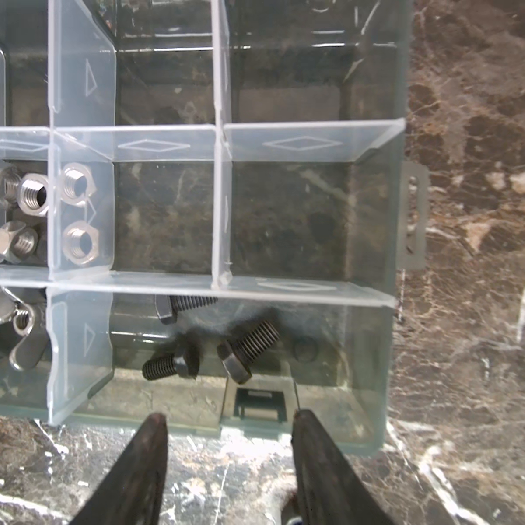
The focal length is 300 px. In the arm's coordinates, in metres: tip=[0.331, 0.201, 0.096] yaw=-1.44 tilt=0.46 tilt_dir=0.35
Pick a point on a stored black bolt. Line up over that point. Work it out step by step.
Stored black bolt: at (241, 352)
Going straight down, the gripper lands at: (244, 358)
Gap right in the picture ≈ -0.002 m
Gap up in the picture ≈ 0.002 m
Picture right, in the arm's axes = (cos(yaw), sin(yaw)) = (cos(-1.44), sin(-1.44)) = (0.130, -0.991)
Picture up, in the arm's axes = (-sin(yaw), cos(yaw)) = (0.991, 0.130)
Move = gap right × picture right + gap up × picture up = -0.002 × (0.130, -0.991) + 0.002 × (0.991, 0.130) = (0.002, 0.002) m
Target = tip + move = (0.331, 0.201) + (0.002, 0.002) = (0.333, 0.203) m
Distance to move = √(0.002² + 0.002²) = 0.003 m
Lined up before moving (within 0.02 m)? 0.003 < 0.02, so yes
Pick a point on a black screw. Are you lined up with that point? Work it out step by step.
Black screw: at (180, 363)
Going straight down, the gripper lands at: (244, 358)
Gap right in the picture ≈ -0.036 m
Gap up in the picture ≈ -0.004 m
Picture right, in the arm's axes = (cos(yaw), sin(yaw)) = (cos(-1.44), sin(-1.44)) = (0.130, -0.991)
Picture up, in the arm's axes = (-sin(yaw), cos(yaw)) = (0.991, 0.130)
Move = gap right × picture right + gap up × picture up = -0.036 × (0.130, -0.991) + (-0.004) × (0.991, 0.130) = (-0.009, 0.035) m
Target = tip + move = (0.331, 0.201) + (-0.009, 0.035) = (0.322, 0.236) m
Distance to move = √((-0.009)² + 0.035²) = 0.036 m
Lined up (within 0.02 m)? 0.036 ≥ 0.02, so no
